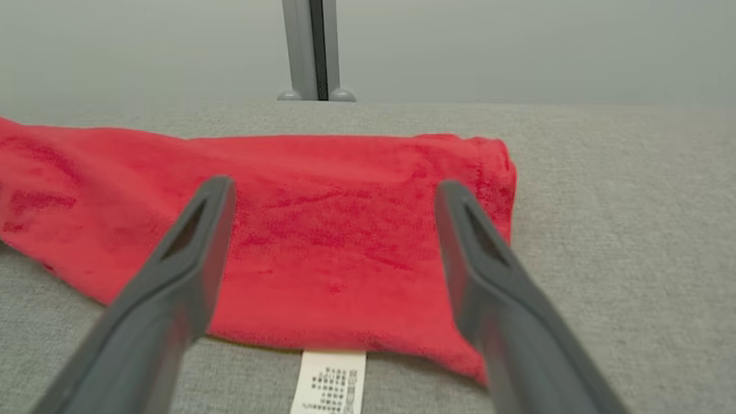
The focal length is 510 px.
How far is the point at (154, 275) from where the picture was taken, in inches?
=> 3.1 in.
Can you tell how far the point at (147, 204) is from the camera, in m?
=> 0.240 m.
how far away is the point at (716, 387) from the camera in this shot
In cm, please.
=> 19.8 cm.
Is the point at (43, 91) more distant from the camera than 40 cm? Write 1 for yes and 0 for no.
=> 1
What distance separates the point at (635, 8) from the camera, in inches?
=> 24.6 in.
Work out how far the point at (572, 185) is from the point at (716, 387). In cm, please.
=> 13.4 cm.
